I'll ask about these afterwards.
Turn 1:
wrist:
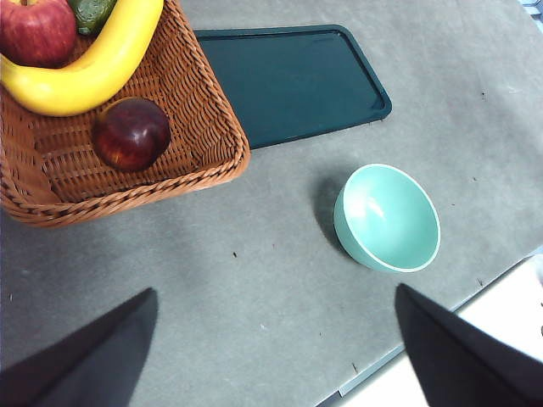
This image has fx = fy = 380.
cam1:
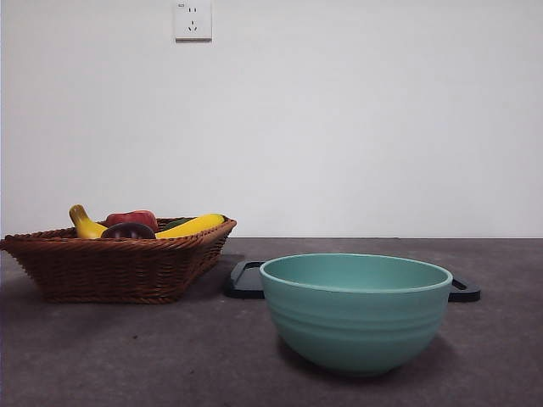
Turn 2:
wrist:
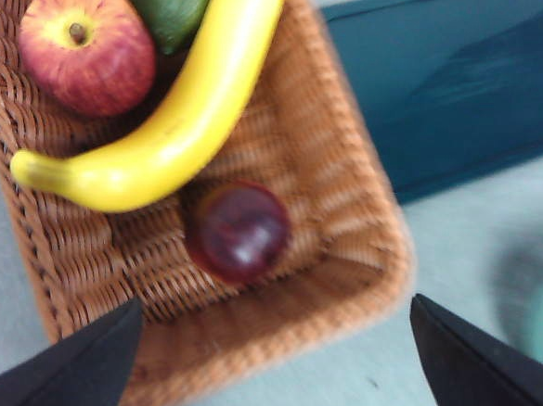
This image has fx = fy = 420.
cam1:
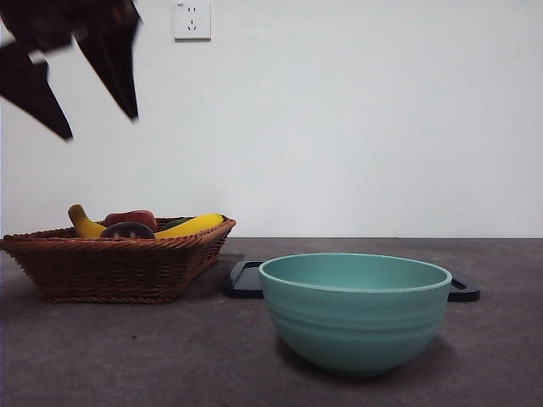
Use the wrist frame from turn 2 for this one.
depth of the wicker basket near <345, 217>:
269 millimetres
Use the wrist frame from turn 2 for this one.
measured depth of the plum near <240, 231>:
224 millimetres
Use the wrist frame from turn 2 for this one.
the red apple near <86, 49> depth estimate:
221 millimetres
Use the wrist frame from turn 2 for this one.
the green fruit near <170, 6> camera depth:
252 millimetres
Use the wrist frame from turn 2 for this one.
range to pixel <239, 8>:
247 millimetres
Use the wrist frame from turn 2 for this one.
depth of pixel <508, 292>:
314 millimetres
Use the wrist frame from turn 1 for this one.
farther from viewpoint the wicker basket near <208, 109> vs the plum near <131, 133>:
the wicker basket
